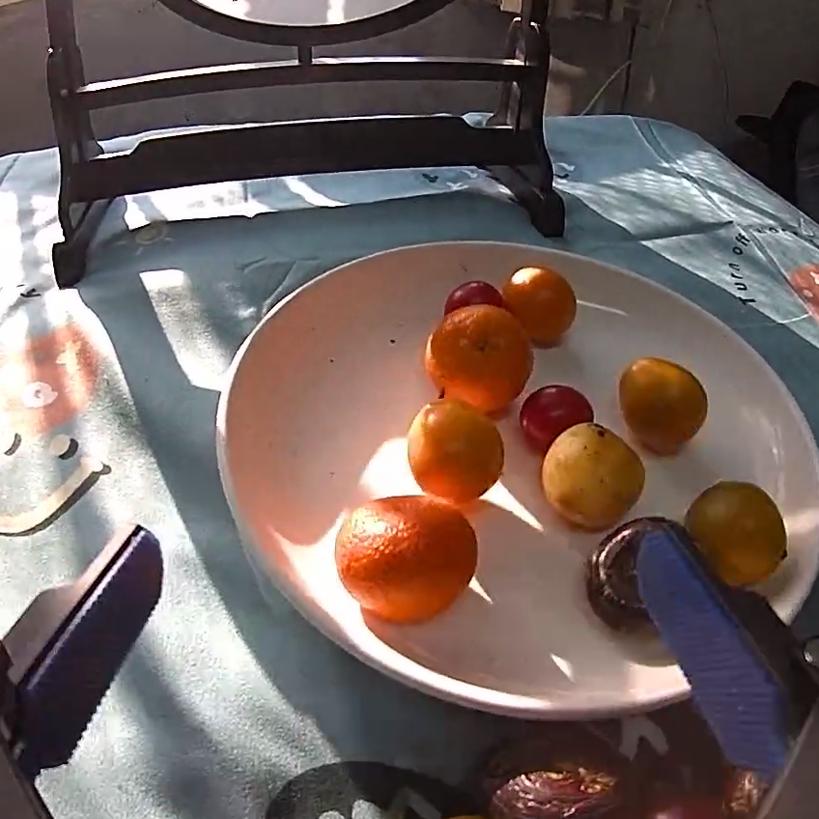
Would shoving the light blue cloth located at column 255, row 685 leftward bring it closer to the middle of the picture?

No.

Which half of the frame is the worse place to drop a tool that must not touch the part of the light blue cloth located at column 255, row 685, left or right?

Left.

